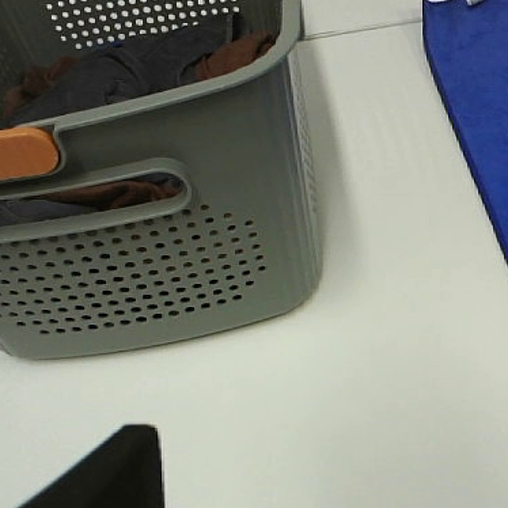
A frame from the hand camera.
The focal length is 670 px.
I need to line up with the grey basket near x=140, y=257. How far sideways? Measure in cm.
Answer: left 10.9 centimetres
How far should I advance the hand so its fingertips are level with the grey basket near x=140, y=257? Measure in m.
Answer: 0.262 metres
